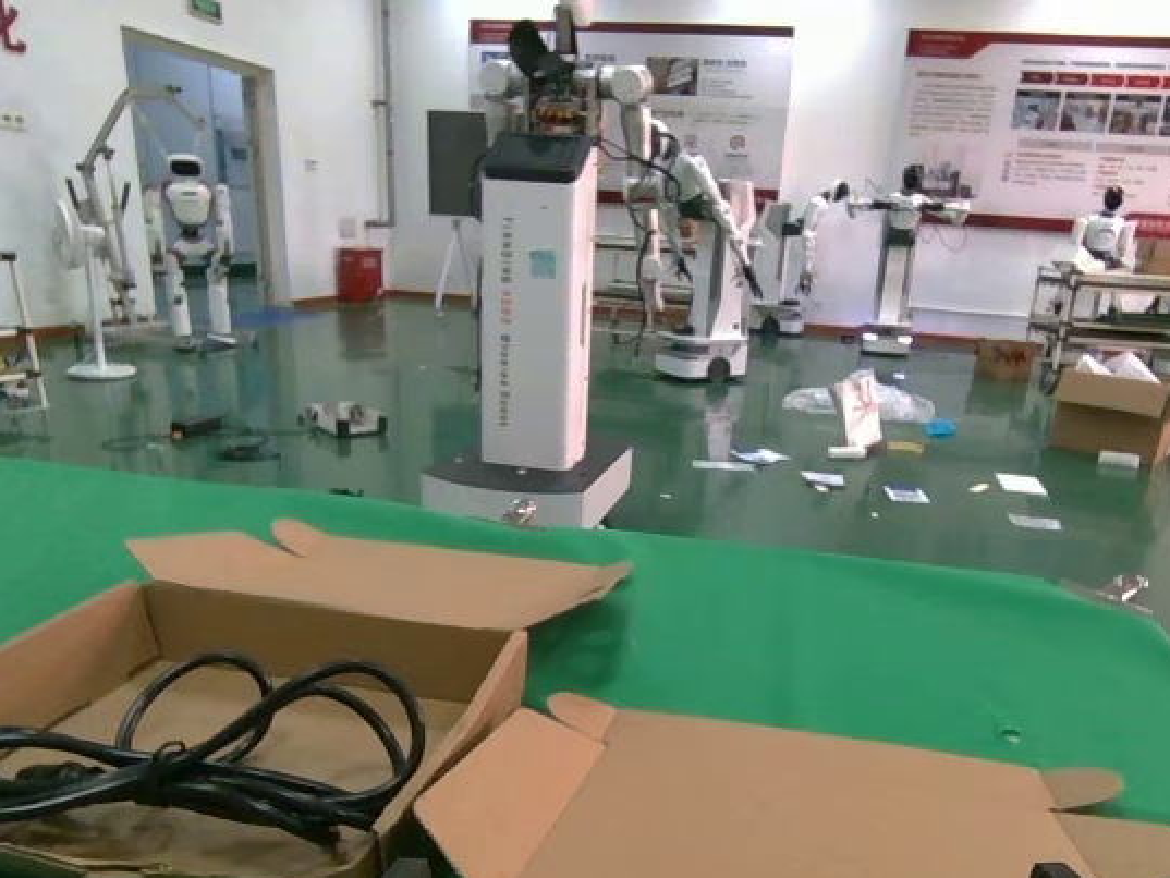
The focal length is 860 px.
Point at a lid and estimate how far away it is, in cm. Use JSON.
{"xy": [410, 582], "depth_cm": 63.0}
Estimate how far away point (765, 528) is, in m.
3.142
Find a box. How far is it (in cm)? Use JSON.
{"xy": [439, 615], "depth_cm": 52.4}
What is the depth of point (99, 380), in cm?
490.2
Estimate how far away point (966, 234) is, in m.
6.277
